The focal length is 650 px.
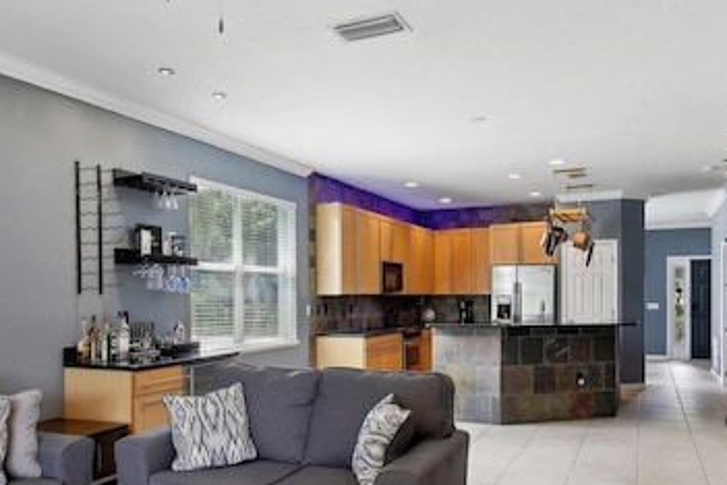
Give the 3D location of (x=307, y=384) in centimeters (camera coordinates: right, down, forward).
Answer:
(-30, 76, 341)

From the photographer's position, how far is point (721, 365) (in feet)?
31.8

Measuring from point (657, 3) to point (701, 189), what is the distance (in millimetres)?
6366

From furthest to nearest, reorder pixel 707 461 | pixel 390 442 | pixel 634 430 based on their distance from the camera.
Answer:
pixel 634 430 → pixel 707 461 → pixel 390 442

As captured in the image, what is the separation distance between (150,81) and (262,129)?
4.39ft

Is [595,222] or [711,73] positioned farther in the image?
[595,222]

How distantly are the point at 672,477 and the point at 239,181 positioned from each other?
14.1 feet

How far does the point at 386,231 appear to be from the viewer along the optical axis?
8467 mm

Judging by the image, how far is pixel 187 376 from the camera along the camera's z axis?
14.6 ft

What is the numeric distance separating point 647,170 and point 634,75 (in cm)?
347

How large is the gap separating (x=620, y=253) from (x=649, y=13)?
626 cm

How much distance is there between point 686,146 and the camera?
246 inches

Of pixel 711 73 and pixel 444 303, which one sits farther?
pixel 444 303

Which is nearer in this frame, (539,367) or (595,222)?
(539,367)

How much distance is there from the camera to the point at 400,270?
29.4ft

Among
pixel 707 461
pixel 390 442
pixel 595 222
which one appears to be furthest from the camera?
pixel 595 222

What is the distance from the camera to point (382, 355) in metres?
7.83

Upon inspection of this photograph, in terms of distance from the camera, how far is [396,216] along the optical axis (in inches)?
383

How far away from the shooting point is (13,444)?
2.98m

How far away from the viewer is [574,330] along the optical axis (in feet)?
22.4

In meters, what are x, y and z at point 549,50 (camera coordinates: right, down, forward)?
(1.06, -1.08, 3.89)

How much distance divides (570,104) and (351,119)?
1.64m

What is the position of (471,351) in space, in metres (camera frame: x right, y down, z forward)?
(1.10, 1.14, 6.72)
